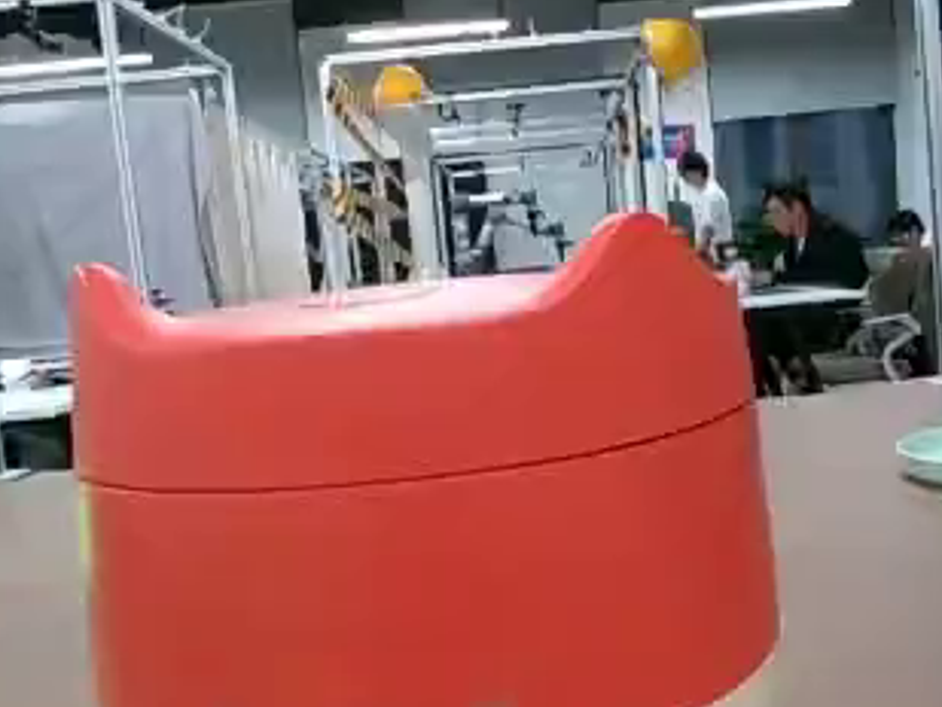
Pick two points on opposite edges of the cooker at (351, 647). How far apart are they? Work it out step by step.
Physical span ≈ 16.4 cm
Edge pixels: (92, 671), (775, 610)
Span in pixels = √((775 − 92)² + (671 − 610)²) = 686 px
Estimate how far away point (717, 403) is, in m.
0.26
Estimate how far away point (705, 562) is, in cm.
26.1
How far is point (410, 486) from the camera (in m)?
0.23
